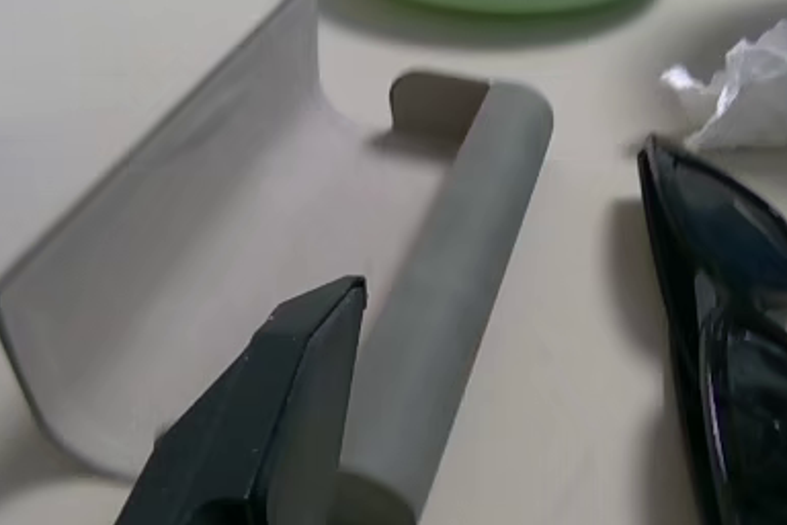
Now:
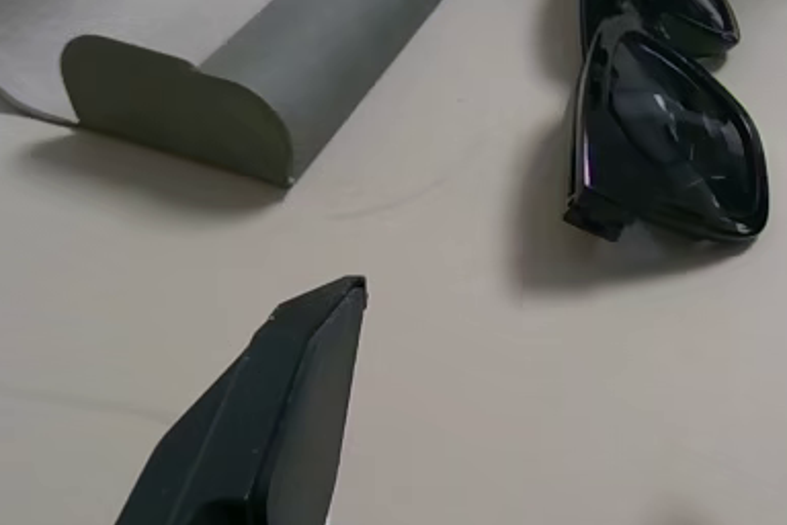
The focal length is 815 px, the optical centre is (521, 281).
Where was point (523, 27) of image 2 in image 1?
[595, 282]
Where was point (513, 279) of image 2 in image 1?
out of view
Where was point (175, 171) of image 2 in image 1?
out of view
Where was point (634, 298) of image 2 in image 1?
out of view
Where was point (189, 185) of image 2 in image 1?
out of view
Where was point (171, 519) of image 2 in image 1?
on the gripper
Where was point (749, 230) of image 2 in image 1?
out of view
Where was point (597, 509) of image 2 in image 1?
out of view
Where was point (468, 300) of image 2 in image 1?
out of view
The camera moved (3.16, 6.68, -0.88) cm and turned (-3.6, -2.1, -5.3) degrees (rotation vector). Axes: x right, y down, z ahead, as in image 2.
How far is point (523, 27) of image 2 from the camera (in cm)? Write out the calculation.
Match in image 1: (595, 282)
Lens distortion: small
With the camera's turn undone = (595, 282) rotated by (3.6, 2.1, 5.3) degrees = (627, 239)
Disparity in y = 239 - 27 = 212 px
Pixels from centre = 239 - 281 = -42 px
Depth = (focal length · move down - pixels from centre · move ahead) / disparity = (815 · 6.68 - (-42) · (-0.88)) / 212 = (5444.2 - 36.96) / 212 = 5407.24 / 212 = 25.5 cm
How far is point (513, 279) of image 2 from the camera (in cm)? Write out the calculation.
Match in image 1: out of view, so can't triangulate
Depth ≈ 18.4 cm
